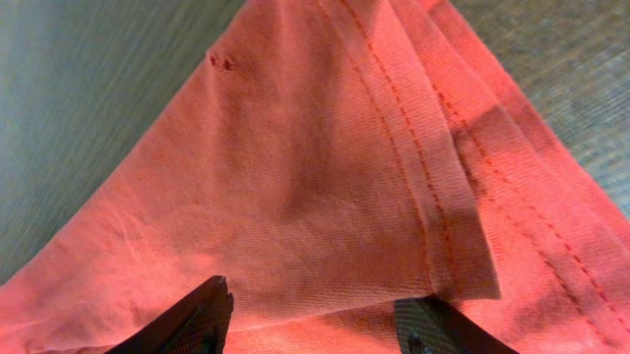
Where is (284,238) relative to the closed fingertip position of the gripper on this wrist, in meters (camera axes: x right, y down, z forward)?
(-0.009, -0.013, 0.017)

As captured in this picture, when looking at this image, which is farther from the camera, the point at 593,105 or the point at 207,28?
the point at 207,28

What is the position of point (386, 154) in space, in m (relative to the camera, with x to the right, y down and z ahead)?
(0.021, -0.006, 0.090)

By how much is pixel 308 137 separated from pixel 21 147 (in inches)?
8.22

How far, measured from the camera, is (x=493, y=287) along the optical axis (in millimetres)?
82

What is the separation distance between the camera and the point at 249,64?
105 mm

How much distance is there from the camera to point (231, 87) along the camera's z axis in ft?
0.364

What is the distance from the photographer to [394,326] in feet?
0.324

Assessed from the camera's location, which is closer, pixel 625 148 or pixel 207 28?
pixel 625 148

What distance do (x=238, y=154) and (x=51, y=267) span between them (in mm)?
181

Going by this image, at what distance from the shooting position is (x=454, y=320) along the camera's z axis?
6.6 centimetres

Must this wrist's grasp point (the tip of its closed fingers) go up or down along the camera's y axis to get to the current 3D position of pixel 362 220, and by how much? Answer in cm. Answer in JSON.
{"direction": "up", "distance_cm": 2.1}

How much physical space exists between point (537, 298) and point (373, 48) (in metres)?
0.077

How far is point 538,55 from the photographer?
71mm

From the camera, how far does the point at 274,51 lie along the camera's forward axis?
0.100 meters

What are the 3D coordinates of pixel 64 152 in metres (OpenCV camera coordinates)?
(-0.139, -0.013, 0.177)

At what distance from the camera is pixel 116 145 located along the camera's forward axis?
15.2 cm

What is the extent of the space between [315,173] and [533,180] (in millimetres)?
58

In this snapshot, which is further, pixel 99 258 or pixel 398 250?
pixel 99 258

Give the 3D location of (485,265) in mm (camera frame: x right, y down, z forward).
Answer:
(45, 23, 82)

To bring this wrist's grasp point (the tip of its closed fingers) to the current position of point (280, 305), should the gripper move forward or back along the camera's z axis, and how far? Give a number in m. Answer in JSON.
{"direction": "forward", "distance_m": 0.022}

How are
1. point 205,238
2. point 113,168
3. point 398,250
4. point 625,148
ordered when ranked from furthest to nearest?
point 113,168 > point 205,238 > point 398,250 > point 625,148

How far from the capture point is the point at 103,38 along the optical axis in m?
0.140

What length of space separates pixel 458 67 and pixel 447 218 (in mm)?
39

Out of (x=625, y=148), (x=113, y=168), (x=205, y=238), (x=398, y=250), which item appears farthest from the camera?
(x=113, y=168)

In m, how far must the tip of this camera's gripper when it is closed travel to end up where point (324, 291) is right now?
0.013
